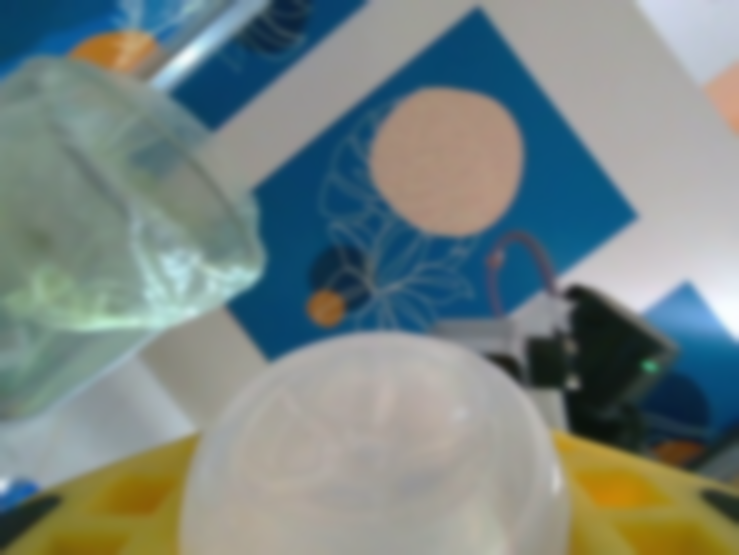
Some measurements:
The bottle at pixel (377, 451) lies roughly 3.5 centimeters from the fingertips.
